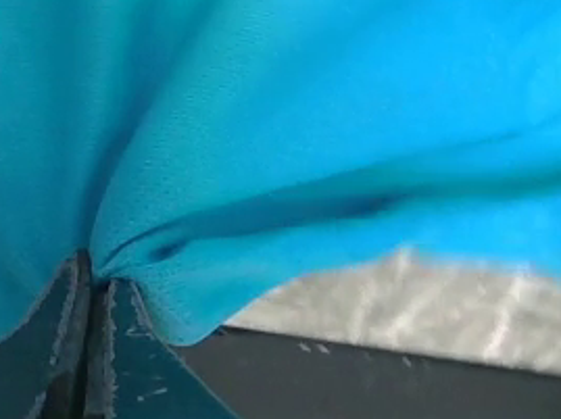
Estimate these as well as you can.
Operator: depth from camera for the surface at (213, 363)
(A) 21 centimetres (B) 35 centimetres
Robot: B
Operator: Tell me which of the surface at (30, 407) and the surface at (303, 376) sits nearer to the lens.
(A) the surface at (303, 376) (B) the surface at (30, 407)
Robot: B
Operator: How far do you reckon the surface at (213, 363) is from the surface at (470, 228)?
(A) 27 centimetres (B) 13 centimetres
Robot: B
Operator: Measure how far the surface at (30, 407) and the surface at (303, 376) are from each other.
(A) 100 centimetres (B) 31 centimetres (C) 179 centimetres (D) 56 centimetres
Robot: B
